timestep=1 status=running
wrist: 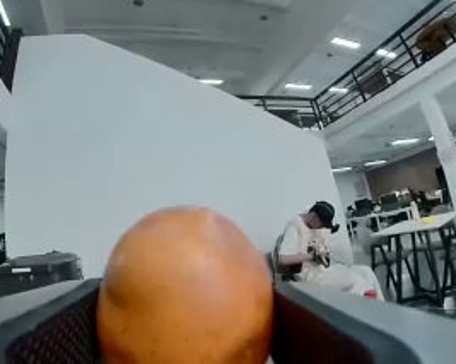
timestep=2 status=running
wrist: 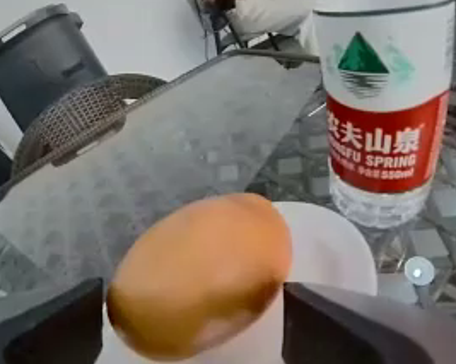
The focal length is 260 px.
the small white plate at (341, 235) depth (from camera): 0.14 m
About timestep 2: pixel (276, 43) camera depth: 1.74 m
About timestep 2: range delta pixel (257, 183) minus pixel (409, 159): 0.13 m
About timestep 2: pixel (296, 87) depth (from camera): 0.33 m
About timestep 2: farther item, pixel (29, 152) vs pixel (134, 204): pixel (29, 152)
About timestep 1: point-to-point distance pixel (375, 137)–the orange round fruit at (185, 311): 6.60 m
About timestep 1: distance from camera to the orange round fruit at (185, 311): 0.10 m
